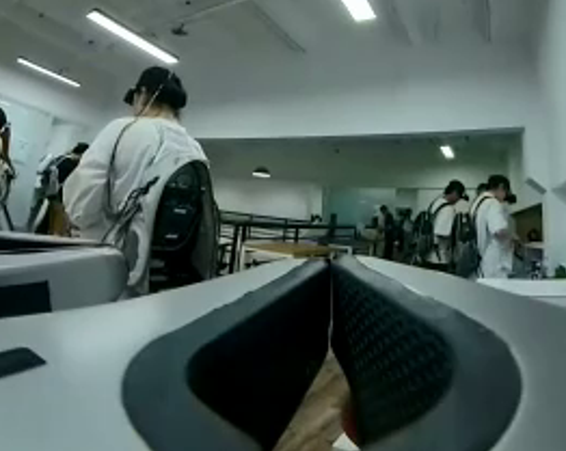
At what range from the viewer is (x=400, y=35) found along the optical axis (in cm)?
308.0

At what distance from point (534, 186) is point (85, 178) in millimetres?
3322

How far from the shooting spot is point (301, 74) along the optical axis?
390.0 cm

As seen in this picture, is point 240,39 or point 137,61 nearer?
point 240,39

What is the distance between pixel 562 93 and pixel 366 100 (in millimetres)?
2146

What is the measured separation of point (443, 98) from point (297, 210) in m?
3.28

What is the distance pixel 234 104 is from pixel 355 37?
2.01m

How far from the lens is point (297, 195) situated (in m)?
5.74

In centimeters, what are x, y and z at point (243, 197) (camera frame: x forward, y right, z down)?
(619.2, -73.7, -49.8)

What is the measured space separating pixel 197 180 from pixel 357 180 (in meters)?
4.58

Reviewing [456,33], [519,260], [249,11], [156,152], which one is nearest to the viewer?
[156,152]

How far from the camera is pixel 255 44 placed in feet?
13.42

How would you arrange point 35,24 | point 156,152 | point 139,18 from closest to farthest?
point 156,152 < point 139,18 < point 35,24

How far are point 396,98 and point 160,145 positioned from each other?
9.668ft

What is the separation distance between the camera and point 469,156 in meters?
4.60

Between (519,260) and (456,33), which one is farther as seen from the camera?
(456,33)

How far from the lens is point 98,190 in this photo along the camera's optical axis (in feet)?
3.20

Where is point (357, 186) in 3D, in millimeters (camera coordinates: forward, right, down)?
(5408, 1228, -608)

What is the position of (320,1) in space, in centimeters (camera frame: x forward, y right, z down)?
(276.4, 33.8, -224.5)

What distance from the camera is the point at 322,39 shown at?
11.730ft

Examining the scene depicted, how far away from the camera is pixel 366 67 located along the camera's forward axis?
3.41m

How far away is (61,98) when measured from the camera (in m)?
5.71

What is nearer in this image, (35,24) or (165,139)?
(165,139)
